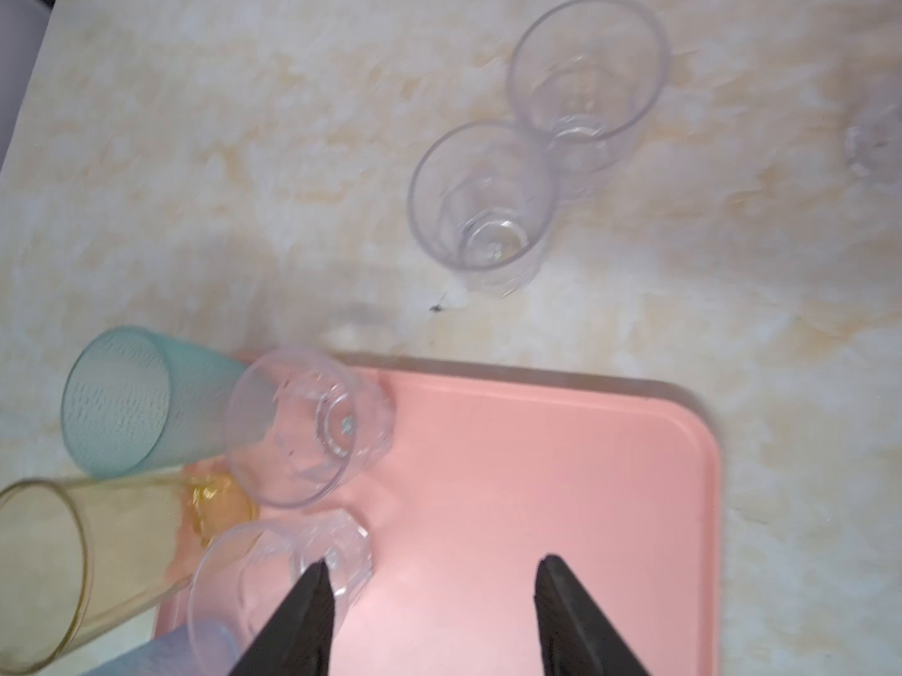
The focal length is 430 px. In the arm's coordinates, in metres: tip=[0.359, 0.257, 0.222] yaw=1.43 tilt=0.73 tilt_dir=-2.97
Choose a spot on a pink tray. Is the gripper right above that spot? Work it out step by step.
Pink tray: at (516, 474)
Where the gripper would land: (512, 486)
Gap right in the picture ≈ 0.004 m
Gap up in the picture ≈ 0.008 m
Picture right, in the arm's axes = (cos(yaw), sin(yaw)) = (cos(1.43), sin(1.43)) = (0.140, 0.990)
Picture up, in the arm's axes = (-sin(yaw), cos(yaw)) = (-0.990, 0.140)
Move = gap right × picture right + gap up × picture up = 0.004 × (0.140, 0.990) + 0.008 × (-0.990, 0.140) = (-0.007, 0.005) m
Target = tip + move = (0.359, 0.257) + (-0.007, 0.005) = (0.352, 0.262) m
Distance to move = √((-0.007)² + 0.005²) = 0.009 m
Lined up (within 0.02 m)? 0.009 < 0.02, so yes
